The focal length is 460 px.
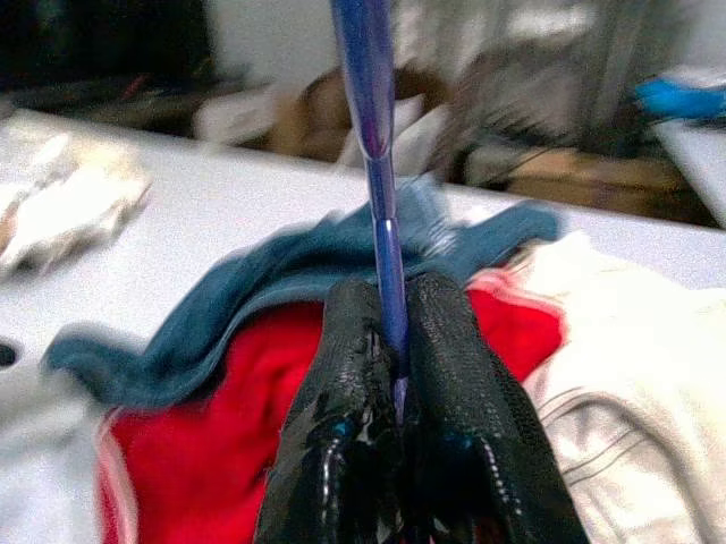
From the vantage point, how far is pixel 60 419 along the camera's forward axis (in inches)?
13.07

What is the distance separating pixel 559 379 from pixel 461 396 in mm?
213

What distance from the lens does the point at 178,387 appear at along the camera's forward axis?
0.30 metres

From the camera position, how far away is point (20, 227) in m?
0.49

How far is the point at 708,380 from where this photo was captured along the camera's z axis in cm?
24.6

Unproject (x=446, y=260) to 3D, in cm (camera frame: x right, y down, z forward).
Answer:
(6.6, -0.6, 36.7)

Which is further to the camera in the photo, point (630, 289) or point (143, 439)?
point (630, 289)

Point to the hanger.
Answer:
(376,147)

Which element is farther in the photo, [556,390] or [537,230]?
[537,230]

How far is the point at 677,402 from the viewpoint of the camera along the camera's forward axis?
0.23 meters

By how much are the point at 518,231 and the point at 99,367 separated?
361 mm

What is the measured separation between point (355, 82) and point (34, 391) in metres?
0.40

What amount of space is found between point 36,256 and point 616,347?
55.0 cm

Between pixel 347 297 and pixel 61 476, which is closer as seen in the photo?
pixel 347 297

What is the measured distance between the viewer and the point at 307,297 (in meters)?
0.26

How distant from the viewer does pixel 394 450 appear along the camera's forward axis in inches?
2.48

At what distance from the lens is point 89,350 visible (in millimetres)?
316

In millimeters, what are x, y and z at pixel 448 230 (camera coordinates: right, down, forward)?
(75, -33, 407)
